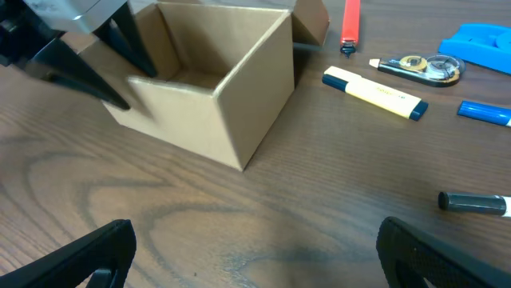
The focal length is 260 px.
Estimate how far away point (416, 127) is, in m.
0.261
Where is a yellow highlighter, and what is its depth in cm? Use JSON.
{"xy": [407, 105], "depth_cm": 26.2}
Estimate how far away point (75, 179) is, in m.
0.292
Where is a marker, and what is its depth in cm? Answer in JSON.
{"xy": [455, 202], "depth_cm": 19.6}
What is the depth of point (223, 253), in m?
0.213
